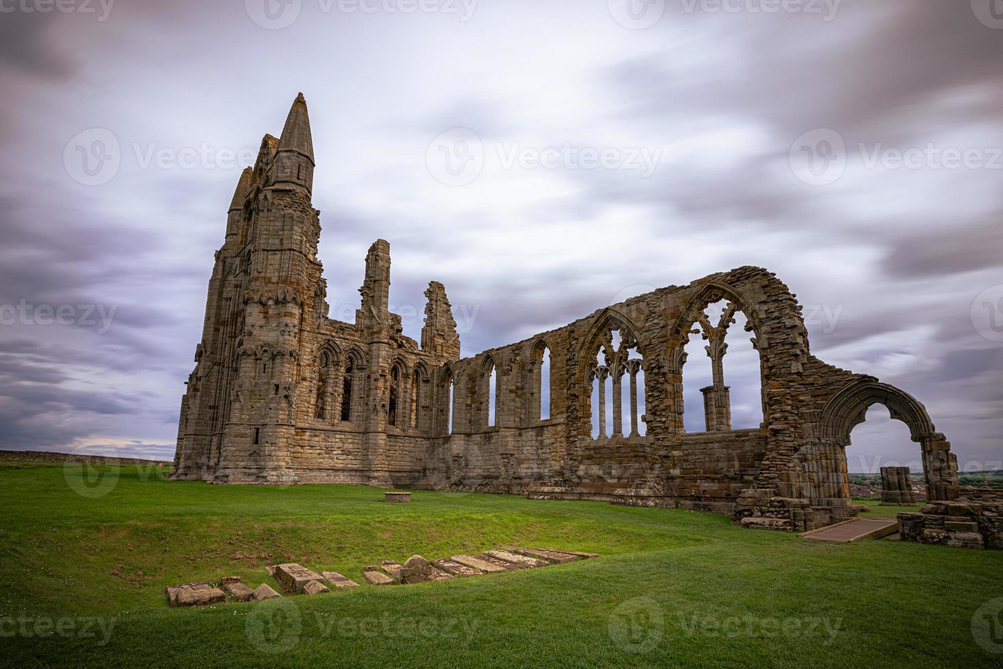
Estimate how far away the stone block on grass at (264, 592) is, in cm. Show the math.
Edges: (251, 599), (280, 594)
Actual span ≈ 36.4 cm
Span in the image = sqrt((280 - 251)^2 + (599 - 594)^2) = 29 px
Focal length ≈ 540 px
Distance = focal length * actual span / span in the image = 540 * 36.4 / 29 = 677.8 cm
